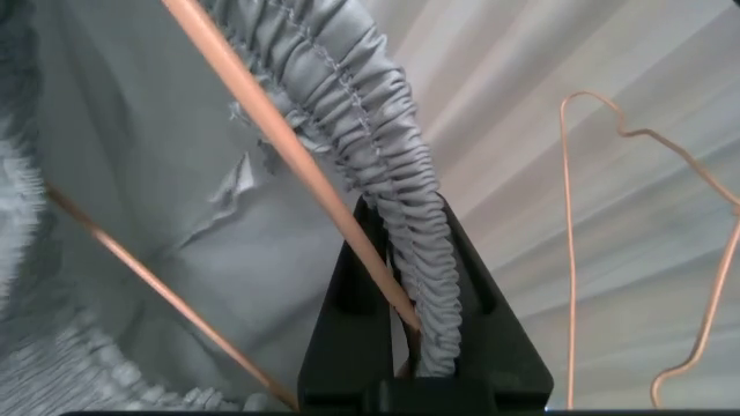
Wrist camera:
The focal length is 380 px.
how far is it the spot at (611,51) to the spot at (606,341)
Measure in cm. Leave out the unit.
73.6

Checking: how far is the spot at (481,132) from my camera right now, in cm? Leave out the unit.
107.8

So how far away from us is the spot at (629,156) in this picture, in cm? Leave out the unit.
81.7

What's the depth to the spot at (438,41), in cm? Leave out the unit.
104.6

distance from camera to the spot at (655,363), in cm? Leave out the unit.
93.0

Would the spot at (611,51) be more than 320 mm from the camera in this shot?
yes

